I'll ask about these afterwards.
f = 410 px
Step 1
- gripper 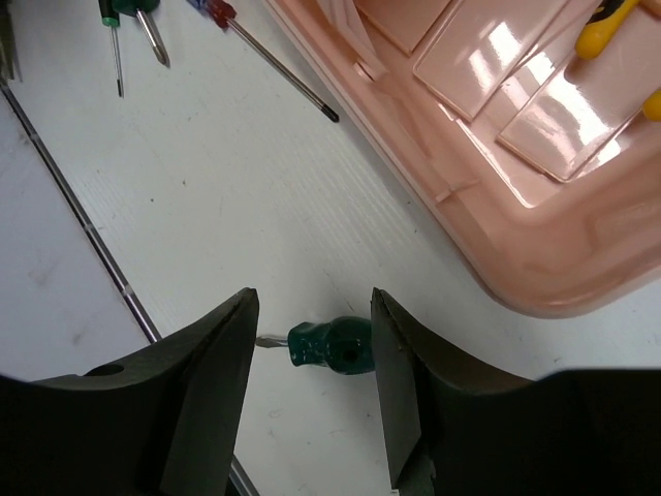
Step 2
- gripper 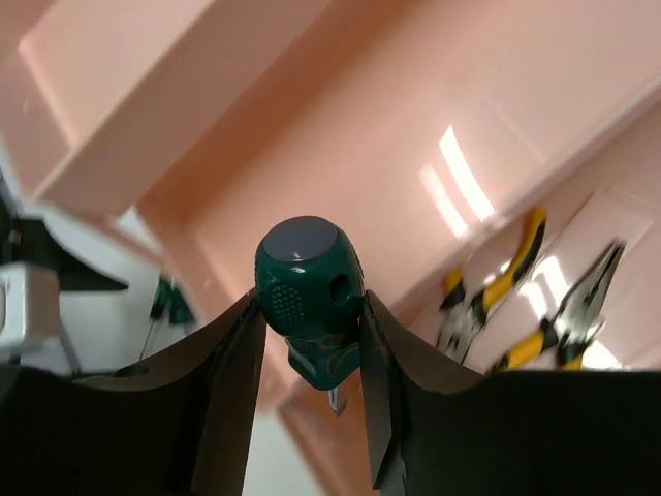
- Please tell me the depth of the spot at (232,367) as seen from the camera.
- 9.1 centimetres
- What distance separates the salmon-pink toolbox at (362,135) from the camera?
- 23.3 centimetres
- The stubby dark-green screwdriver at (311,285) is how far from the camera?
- 11.6 centimetres
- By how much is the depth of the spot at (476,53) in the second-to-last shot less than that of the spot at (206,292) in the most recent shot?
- 3.1 centimetres
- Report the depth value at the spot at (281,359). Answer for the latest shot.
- 22.7 centimetres
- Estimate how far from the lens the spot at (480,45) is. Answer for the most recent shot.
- 21.4 centimetres
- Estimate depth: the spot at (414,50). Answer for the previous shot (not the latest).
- 21.1 centimetres
